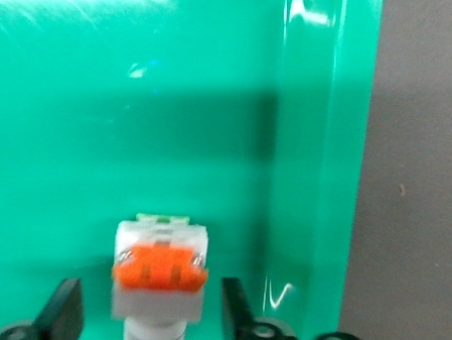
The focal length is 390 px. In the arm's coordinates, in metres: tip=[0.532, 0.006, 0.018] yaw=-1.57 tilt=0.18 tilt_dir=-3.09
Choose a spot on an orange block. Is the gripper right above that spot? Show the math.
Orange block: at (159, 285)
Where the gripper would land: (151, 314)
Offset right in the image: about 0.004 m
Offset up in the image: about 0.018 m
Image right, in the arm's axes = (cos(yaw), sin(yaw)) = (cos(-1.57), sin(-1.57)) = (0.001, -1.000)
Image up, in the arm's axes = (-sin(yaw), cos(yaw)) = (1.000, 0.001)
Move = offset right * image right + offset up * image up = 0.004 * (0.001, -1.000) + 0.018 * (1.000, 0.001) = (0.018, -0.004) m
New position = tip + move = (0.532, 0.006) + (0.018, -0.004) = (0.550, 0.002) m
Distance to move = sqrt(0.018^2 + (-0.004)^2) = 0.018 m
Lined up (within 0.02 m)? 0.018 < 0.02, so yes
